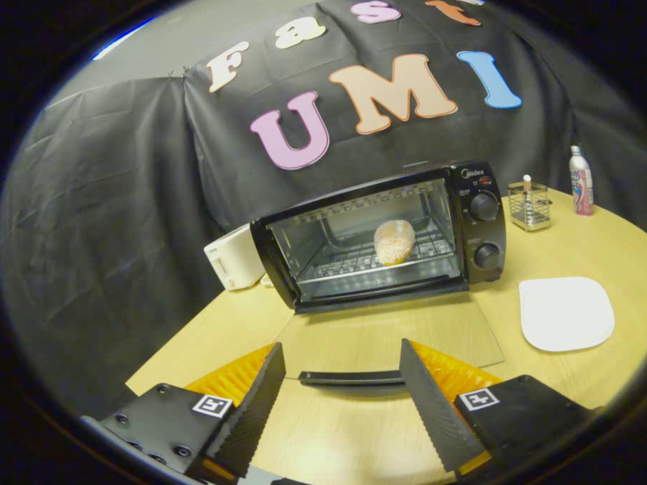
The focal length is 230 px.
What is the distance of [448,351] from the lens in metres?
0.20

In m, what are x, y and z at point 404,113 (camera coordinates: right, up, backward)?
(0.250, 0.490, -0.615)

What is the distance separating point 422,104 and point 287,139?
0.50 m

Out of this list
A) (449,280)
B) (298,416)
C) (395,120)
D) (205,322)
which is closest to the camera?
(298,416)

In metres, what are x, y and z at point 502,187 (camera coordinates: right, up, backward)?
(0.606, 0.233, -0.605)

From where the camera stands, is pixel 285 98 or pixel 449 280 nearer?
pixel 449 280

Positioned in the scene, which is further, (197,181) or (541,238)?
(197,181)

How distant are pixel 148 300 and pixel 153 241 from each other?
27.9 cm

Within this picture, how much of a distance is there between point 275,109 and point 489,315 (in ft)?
3.19

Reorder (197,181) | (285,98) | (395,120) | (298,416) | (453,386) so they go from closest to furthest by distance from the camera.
(453,386) < (298,416) < (395,120) < (285,98) < (197,181)

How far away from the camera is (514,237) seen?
0.37 metres

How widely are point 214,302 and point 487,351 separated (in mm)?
639

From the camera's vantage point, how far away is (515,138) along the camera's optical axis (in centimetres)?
50.4

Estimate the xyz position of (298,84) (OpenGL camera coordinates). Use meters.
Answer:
(-0.111, 0.687, -0.676)

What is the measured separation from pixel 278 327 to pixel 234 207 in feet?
2.59

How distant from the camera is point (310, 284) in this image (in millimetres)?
366

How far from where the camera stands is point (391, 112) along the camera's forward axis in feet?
2.06

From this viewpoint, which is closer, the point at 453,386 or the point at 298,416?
the point at 453,386

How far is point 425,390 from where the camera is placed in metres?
0.08

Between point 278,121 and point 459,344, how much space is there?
36.89 inches

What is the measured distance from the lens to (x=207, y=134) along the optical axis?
896 mm

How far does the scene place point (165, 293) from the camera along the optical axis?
79.3cm

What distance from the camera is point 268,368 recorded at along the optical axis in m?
0.11
